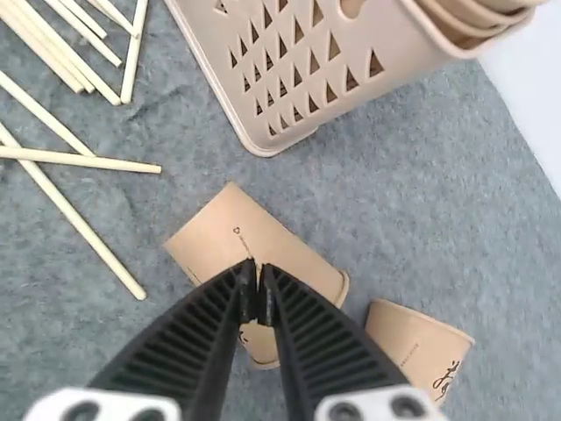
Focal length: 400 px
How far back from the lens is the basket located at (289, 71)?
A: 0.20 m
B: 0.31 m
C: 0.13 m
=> A
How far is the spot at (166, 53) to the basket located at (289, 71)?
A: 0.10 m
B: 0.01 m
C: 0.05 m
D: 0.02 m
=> A
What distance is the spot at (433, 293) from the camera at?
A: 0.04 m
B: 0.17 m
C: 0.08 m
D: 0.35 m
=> D
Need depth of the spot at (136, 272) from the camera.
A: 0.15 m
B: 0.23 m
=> B
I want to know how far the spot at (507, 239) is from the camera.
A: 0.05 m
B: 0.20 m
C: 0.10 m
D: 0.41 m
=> D
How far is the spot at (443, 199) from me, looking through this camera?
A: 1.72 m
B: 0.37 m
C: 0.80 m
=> B
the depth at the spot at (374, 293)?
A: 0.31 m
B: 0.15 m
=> A
